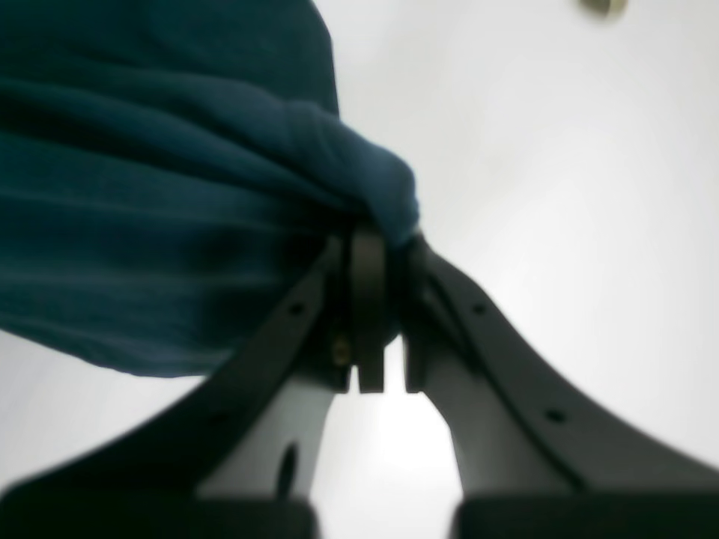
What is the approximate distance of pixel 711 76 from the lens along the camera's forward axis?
1.346 feet

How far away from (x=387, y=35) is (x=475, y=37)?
83mm

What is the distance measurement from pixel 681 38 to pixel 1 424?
2.186ft

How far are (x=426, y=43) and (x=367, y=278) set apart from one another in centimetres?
32.3

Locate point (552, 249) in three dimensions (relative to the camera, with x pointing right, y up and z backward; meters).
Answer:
(0.170, 0.017, -0.350)

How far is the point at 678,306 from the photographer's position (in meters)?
0.372

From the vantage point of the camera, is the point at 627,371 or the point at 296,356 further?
the point at 627,371

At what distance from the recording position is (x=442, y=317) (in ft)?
0.275

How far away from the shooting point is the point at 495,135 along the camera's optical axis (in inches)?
13.83

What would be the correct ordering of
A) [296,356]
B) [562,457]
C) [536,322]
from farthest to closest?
1. [536,322]
2. [296,356]
3. [562,457]

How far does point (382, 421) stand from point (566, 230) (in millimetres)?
230

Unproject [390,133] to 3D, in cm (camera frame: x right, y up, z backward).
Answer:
(2.6, 11.0, -33.0)

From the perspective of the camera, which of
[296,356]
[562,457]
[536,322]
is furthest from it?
[536,322]

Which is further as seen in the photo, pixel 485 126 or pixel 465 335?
pixel 485 126

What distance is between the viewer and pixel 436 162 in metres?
0.336

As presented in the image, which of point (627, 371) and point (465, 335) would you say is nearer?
point (465, 335)

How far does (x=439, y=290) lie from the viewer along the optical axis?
0.090m

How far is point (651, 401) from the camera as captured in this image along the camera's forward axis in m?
0.353

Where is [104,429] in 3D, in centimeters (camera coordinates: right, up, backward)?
(-15.9, -10.1, -26.9)

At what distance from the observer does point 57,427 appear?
0.864 ft

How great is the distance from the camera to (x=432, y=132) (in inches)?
13.33

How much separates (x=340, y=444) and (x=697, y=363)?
348 mm

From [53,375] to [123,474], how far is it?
27.2 cm
